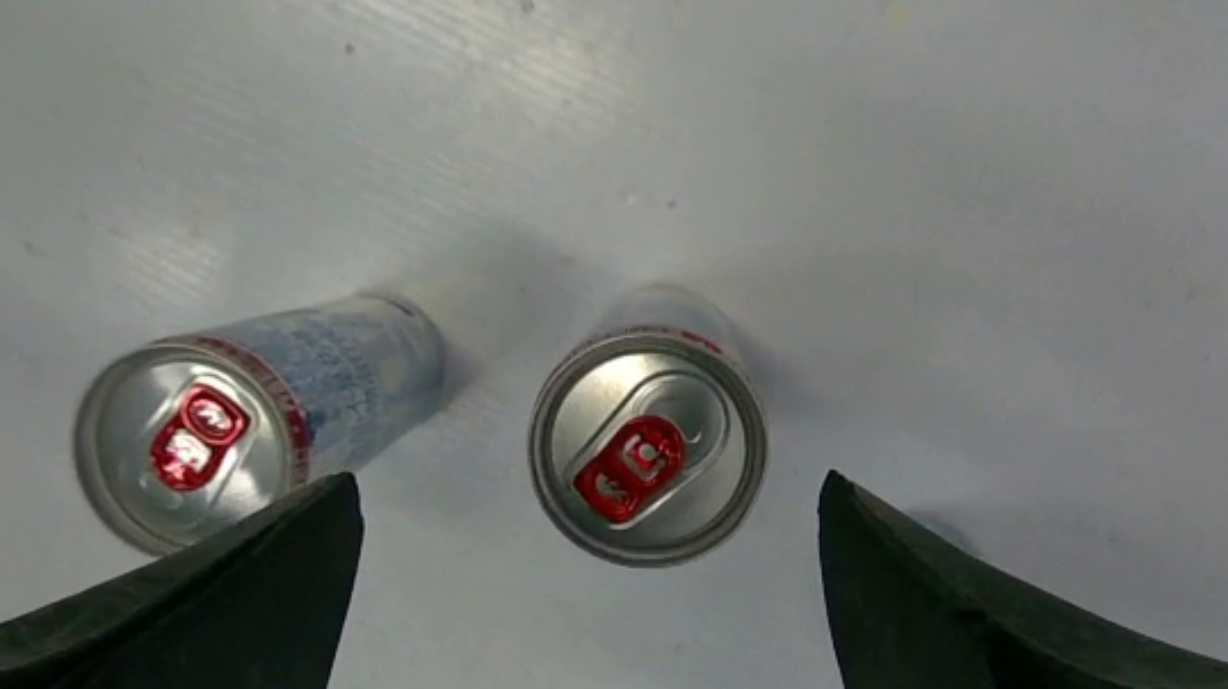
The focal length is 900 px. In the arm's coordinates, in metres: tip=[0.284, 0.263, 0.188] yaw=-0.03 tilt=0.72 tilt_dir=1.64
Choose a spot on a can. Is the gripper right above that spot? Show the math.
Can: pixel (647, 443)
Spot straight below the gripper: (609, 443)
Gap right in the picture ≈ 0.008 m
Gap up in the picture ≈ 0.000 m
Picture right, in the arm's axes = (cos(yaw), sin(yaw)) = (cos(-0.03), sin(-0.03)) = (1.000, -0.030)
Picture up, in the arm's axes = (-sin(yaw), cos(yaw)) = (0.030, 1.000)
Move = gap right · picture right + gap up · picture up = 0.008 · (1.000, -0.030) + 0.000 · (0.030, 1.000) = (0.008, 0.000) m
Goal = tip + move = (0.284, 0.263) + (0.008, 0.000) = (0.292, 0.263) m
Distance to move = √(0.008² + 0.000²) = 0.008 m
Lined up (within 0.02 m)? 0.008 < 0.02, so yes
